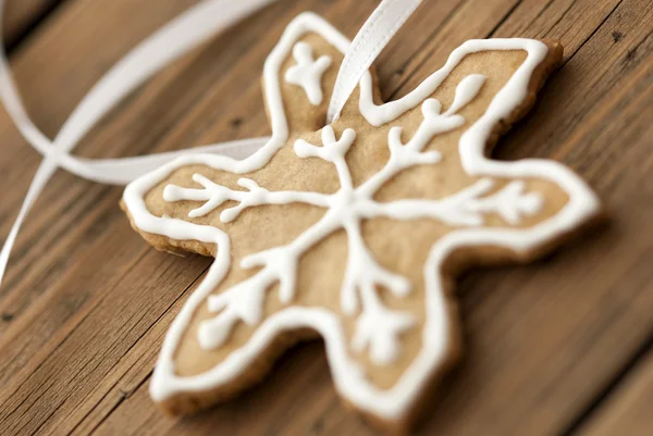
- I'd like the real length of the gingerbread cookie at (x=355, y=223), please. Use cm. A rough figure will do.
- 8 cm
